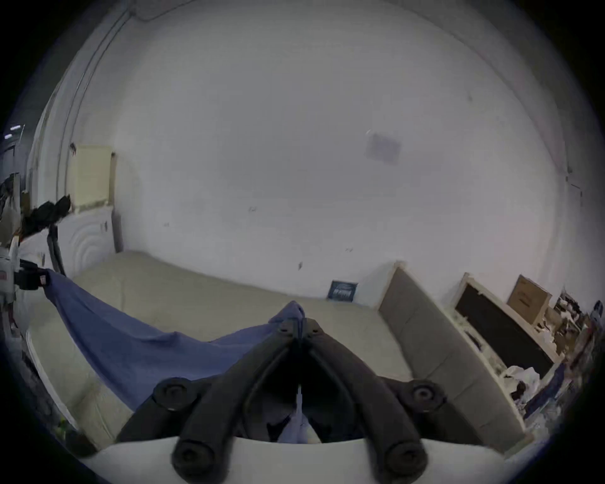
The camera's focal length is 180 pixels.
What's the camera's distance to point [330, 109] (millimetres)?

854

For the log: distance between point [214, 213] and point [235, 240] (millimetres)?

212

Tell me the distance between point [266, 303] and point [193, 235]. Answer in millimetres.

647

If you stretched a string from point [232, 171] straight to point [330, 109], how long would it be (millimetres)?

684

What's the z-distance of point [434, 363] from the camera (millimetres)?

460

depth from camera for point [232, 171]
Answer in millimetres.

939

Depth of point [193, 235] from the viewer (millimetres)?

1034

